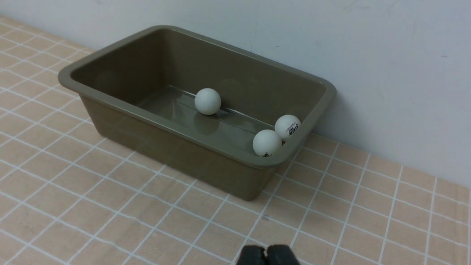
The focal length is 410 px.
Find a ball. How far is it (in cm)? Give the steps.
Location: (208, 99)
Endpoints: (207, 88), (207, 115)
Size in pixels = 115 − 88 = 27 px
Physical size ≈ 3.9 cm
Depth = focal length × physical size ÷ size in pixels = 410 × 3.9 ÷ 27 = 59.2 cm
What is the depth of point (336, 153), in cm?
60.6
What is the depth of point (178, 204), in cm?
48.8
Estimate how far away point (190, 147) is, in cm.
46.9
